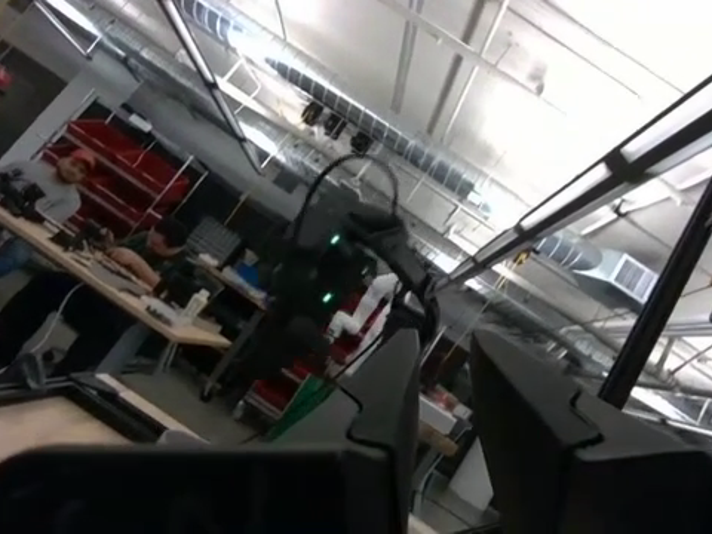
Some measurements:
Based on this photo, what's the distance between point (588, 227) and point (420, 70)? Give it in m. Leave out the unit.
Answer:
1.60
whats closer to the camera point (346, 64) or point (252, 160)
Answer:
point (346, 64)
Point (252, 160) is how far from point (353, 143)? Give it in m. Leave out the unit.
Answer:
1.06
